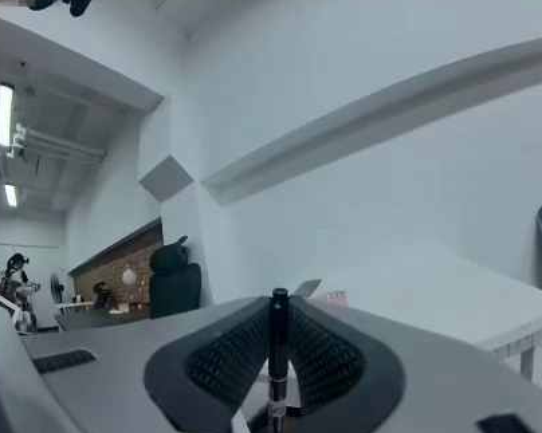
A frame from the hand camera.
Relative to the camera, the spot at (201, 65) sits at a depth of 132.6 centimetres.
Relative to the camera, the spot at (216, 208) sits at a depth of 124.1 centimetres.
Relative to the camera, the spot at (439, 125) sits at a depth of 66.7 centimetres.
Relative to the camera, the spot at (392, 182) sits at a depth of 78.2 centimetres.
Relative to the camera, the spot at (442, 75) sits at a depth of 57.3 centimetres.
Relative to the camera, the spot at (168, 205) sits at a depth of 129.3 centimetres.
